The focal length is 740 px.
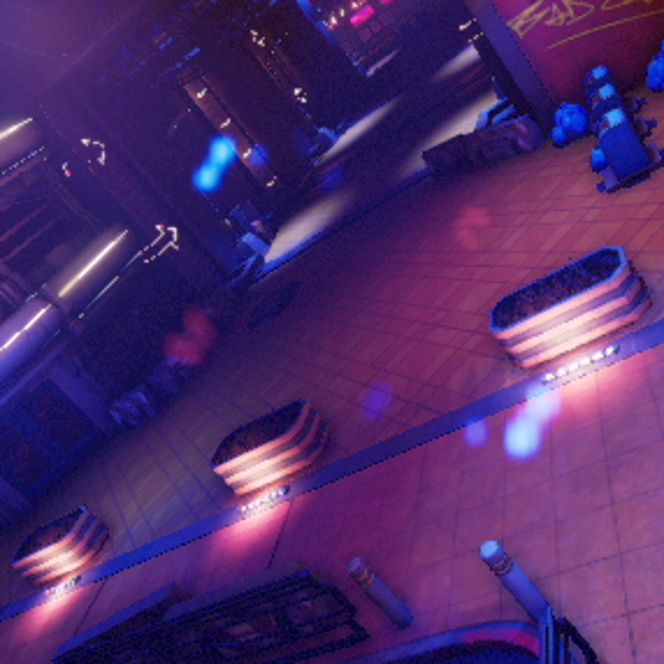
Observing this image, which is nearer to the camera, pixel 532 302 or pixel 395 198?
pixel 532 302

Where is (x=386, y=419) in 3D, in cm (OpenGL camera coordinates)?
(97, -146, -1307)

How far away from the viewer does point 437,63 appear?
38.3 metres

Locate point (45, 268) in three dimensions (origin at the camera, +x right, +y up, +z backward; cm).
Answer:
(-893, 210, -2339)

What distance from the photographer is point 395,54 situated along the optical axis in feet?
177

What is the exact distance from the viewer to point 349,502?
1184cm

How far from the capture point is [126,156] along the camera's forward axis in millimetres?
26580

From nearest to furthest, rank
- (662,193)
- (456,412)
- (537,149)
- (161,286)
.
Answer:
1. (456,412)
2. (662,193)
3. (537,149)
4. (161,286)

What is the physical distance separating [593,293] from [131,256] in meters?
18.9

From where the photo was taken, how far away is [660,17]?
652 inches

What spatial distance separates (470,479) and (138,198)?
19.6m

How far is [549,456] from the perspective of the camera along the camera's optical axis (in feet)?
31.6

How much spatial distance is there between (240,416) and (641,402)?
10310 millimetres

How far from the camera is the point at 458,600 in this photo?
881cm

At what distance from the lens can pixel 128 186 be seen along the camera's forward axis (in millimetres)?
26310

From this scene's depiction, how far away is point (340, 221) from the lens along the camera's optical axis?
83.6 feet

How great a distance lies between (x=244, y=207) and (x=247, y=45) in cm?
1309

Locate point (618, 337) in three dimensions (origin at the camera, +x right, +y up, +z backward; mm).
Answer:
(4111, -41, -10543)

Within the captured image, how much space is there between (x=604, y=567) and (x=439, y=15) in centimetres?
5787

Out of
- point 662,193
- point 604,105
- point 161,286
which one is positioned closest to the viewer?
point 662,193

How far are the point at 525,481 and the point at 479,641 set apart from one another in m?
2.15

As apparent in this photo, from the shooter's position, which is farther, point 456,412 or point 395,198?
point 395,198
